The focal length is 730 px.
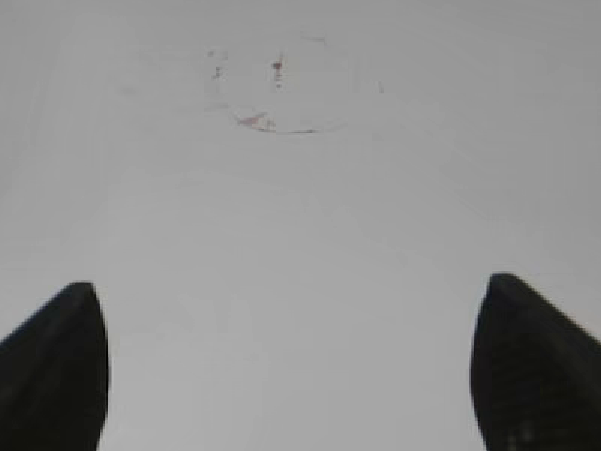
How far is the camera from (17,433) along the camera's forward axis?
3.34 inches

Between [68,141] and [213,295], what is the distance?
0.135m

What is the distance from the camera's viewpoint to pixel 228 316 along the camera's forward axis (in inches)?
14.03

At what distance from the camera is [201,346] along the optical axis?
0.347m

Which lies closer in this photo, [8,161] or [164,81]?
[8,161]

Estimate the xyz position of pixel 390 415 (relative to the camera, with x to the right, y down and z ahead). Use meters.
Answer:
(0.040, 0.084, 0.330)

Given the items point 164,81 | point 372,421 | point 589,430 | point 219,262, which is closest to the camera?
point 589,430

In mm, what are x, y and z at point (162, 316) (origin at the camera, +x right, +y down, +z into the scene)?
(-66, 44, 356)

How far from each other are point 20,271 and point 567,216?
28.5 cm

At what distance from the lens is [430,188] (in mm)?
407

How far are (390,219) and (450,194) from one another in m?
0.039

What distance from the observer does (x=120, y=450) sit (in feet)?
1.046

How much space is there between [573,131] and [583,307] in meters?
0.121

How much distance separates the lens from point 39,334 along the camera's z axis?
98 millimetres

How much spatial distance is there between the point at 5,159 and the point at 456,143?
0.256 meters

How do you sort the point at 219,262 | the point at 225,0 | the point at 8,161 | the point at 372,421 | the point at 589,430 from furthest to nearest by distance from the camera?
the point at 225,0
the point at 8,161
the point at 219,262
the point at 372,421
the point at 589,430

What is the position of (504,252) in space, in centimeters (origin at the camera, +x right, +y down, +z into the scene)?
(10.5, 1.4, 38.2)

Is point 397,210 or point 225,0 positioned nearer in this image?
point 397,210

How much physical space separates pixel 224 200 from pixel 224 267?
43 mm

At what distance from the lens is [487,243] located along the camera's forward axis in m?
0.385

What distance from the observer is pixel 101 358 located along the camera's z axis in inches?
4.58

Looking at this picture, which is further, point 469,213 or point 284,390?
point 469,213

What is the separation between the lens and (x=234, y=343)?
0.349 m
